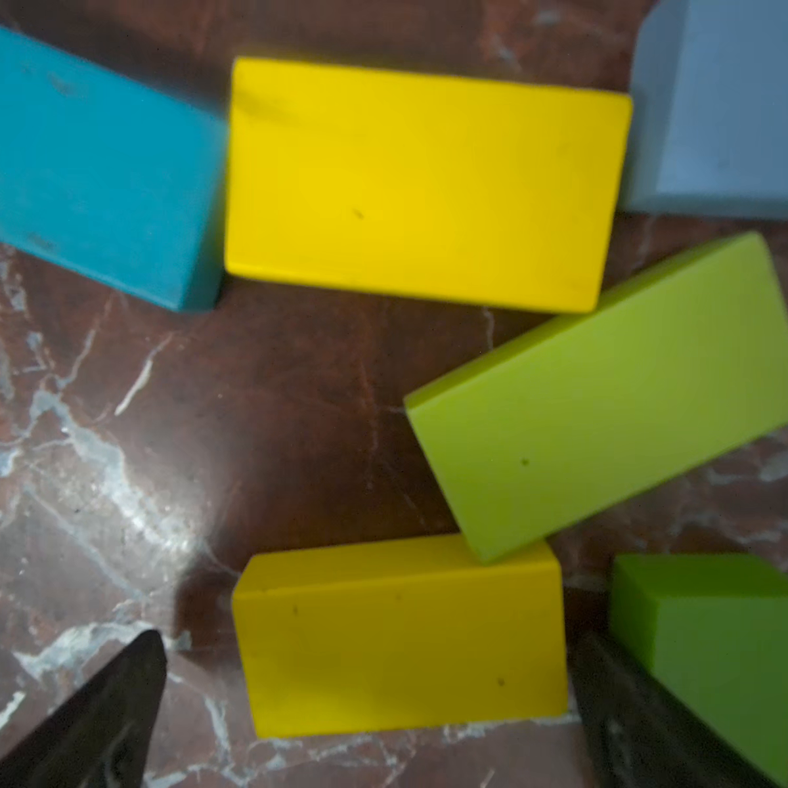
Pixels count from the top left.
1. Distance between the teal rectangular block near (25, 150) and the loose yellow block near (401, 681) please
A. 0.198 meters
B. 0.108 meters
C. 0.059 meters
B
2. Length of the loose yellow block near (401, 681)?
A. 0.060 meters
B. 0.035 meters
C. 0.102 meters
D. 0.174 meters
A
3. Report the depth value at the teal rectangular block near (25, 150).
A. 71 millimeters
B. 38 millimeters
A
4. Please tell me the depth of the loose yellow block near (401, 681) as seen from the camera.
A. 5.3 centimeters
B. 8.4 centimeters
B
